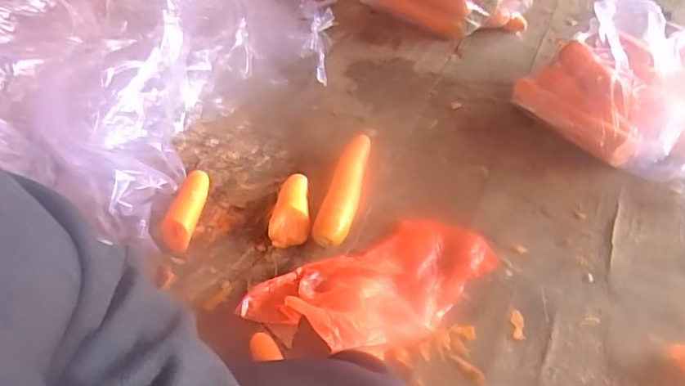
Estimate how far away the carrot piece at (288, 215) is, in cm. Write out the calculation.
Edge pixels: (292, 174), (291, 246)
Real size: about 8.8 cm
Size in pixels = sqrt((292 - 291)^2 + (246 - 174)^2) = 72 px
Focal length: about 540 px
Distance from the camera = focal length * real size / size in pixels = 540 * 8.8 / 72 = 66.0 cm
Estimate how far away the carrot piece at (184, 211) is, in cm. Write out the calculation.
Edge pixels: (200, 170), (169, 248)
Real size: about 10.7 cm
Size in pixels = sqrt((200 - 169)^2 + (248 - 170)^2) = 84 px
Distance from the camera = focal length * real size / size in pixels = 540 * 10.7 / 84 = 68.8 cm
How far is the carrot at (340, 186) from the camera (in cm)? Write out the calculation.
Edge pixels: (367, 135), (324, 246)
Real size: about 15.4 cm
Size in pixels = sqrt((367 - 324)^2 + (246 - 135)^2) = 119 px
Distance from the camera = focal length * real size / size in pixels = 540 * 15.4 / 119 = 69.9 cm
